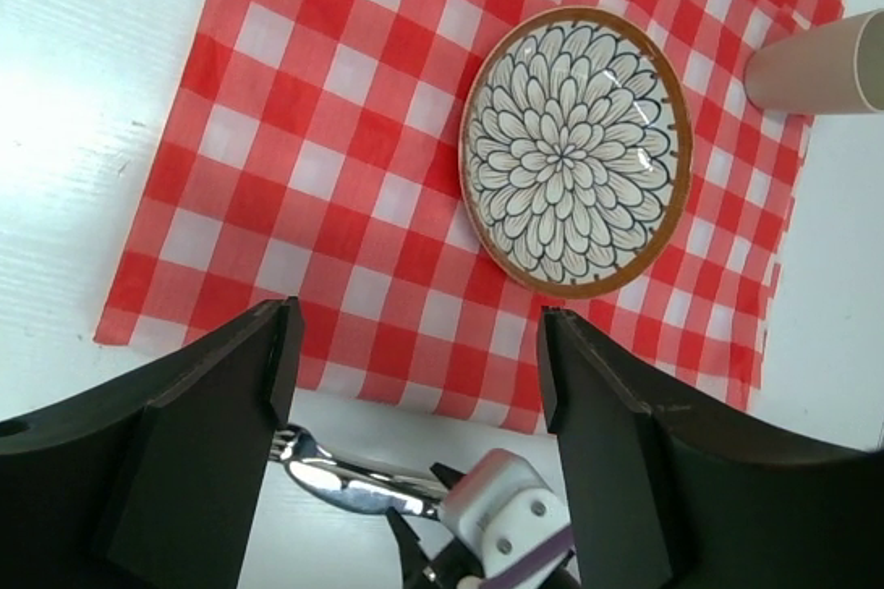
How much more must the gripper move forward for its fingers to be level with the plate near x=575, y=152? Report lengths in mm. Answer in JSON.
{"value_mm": 278}
